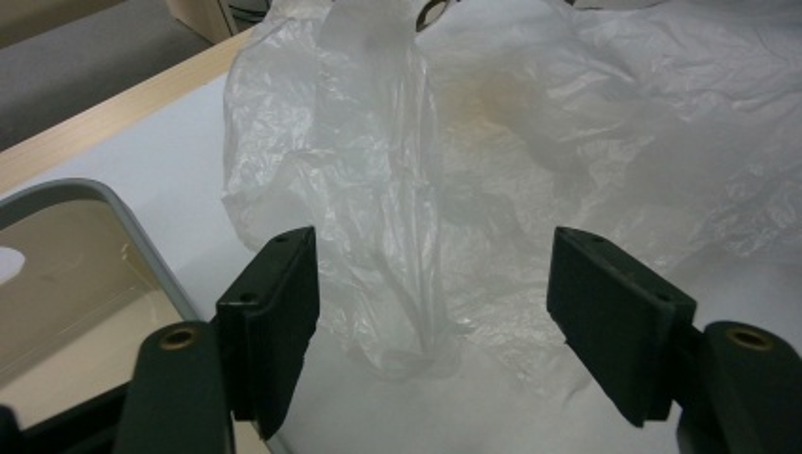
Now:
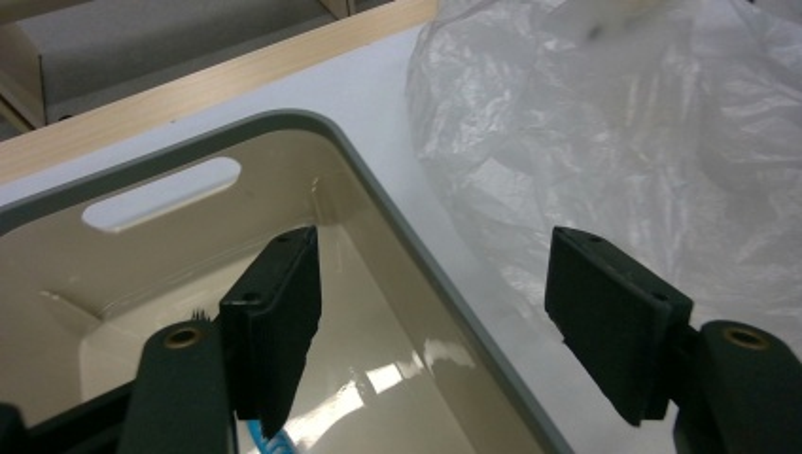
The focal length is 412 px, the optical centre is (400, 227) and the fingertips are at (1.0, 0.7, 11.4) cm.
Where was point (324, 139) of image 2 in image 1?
[106, 205]
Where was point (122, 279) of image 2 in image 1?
out of view
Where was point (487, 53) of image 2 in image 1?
[284, 76]
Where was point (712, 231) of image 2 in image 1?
[545, 212]
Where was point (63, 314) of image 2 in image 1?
out of view
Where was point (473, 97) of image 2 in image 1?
[277, 123]
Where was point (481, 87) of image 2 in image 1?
[283, 111]
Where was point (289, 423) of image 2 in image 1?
out of view
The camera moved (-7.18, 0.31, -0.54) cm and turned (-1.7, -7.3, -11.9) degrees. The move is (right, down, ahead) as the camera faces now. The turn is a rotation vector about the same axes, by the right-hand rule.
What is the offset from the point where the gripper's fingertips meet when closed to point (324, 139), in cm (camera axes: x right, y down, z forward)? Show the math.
Same point in image 1: (106, 205)
Lens distortion: small
With the camera's turn undone = (106, 205) rotated by (1.7, 7.3, 11.9) degrees = (189, 144)
Parallax in x = 189 - 324 = -135 px
Pixels from centre = 189 - 400 = -211 px
Depth = (focal length × move right - pixels from centre × move ahead) / parallax = (412 × (-7.18) - (-211) × (-0.54)) / (-135) = (-2958.16 - 113.94) / (-135) = -3072.1 / (-135) = 22.8 cm
Right of the camera = (x - centre x) × depth / focal length = (324 - 400) × 22.8 / 412 = -4.2 cm
Down from the camera = (y - centre y) × depth / focal length = (139 - 227) × 22.8 / 412 = -4.9 cm
From the fingertips = (right, down, depth) - fingertips = (-4.2, -4.9, 22.8) - (1.0, 0.7, 11.4) = (-5.2, -5.6, 11.4) cm
Is that point where the fingertips would close? no
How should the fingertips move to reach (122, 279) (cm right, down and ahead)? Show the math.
Same point in image 1: out of view, so can't triangulate
Estimated depth ≈ 24.3 cm
Right of the camera ≈ -16.6 cm
Down from the camera ≈ 3.1 cm
From the fingertips = (right, down, depth) - fingertips = (-16.6, 3.1, 24.3) - (1.0, 0.7, 11.4) = (-17.6, 2.4, 12.9) cm
Is that point where the fingertips would close? no
